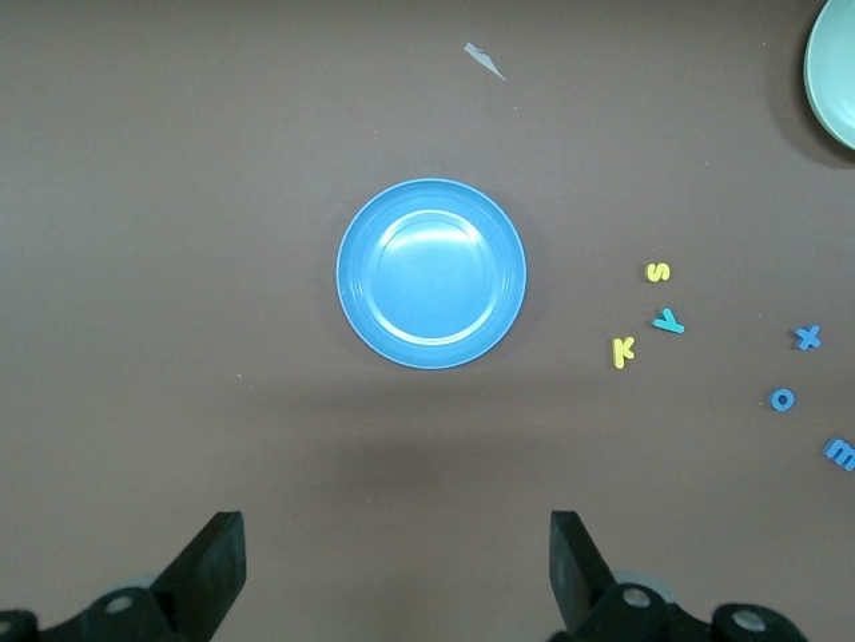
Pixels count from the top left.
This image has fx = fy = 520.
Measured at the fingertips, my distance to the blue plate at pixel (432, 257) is 16.3 in.
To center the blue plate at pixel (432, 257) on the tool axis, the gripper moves 0.4 in to the right and 4.0 in up.
